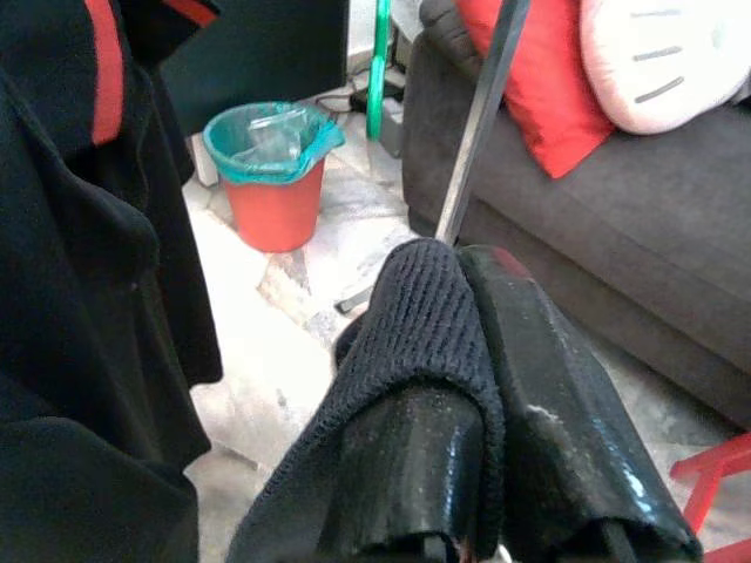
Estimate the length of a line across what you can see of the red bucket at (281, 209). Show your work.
True span ≈ 18.7 cm
Edge pixels: (234, 218), (318, 203)
Apparent span = √((318 - 234)² + (218 - 203)²) = 85 px
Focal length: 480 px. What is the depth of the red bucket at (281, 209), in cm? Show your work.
Distance = focal length × true span / apparent span = 480 × 18.7 / 85 = 105.6 cm
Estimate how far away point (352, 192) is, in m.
1.222
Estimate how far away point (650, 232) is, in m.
0.706
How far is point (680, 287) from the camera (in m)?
0.726
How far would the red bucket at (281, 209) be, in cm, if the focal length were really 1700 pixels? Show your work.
Distance = focal length × true span / apparent span = 1700 × 18.7 / 85 = 374.0 cm
